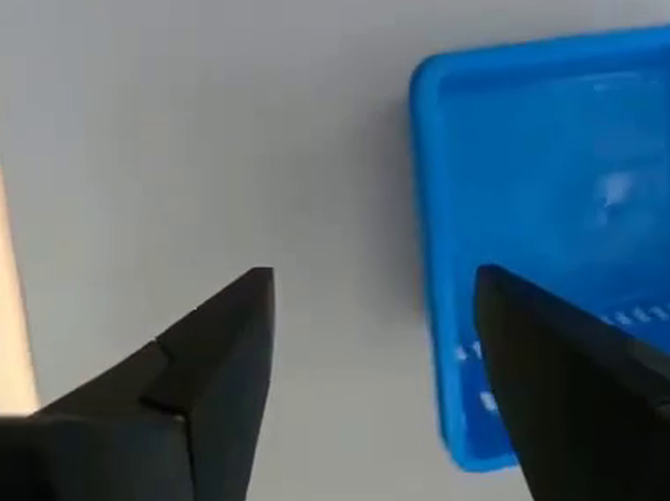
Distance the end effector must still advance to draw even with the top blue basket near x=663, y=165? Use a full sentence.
To be level with the top blue basket near x=663, y=165, the gripper must still advance 10.5 cm.
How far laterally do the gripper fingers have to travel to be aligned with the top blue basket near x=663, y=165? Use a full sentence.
Seen from the wrist camera, the top blue basket near x=663, y=165 is offset from the fingertips by 10.9 cm to the right.
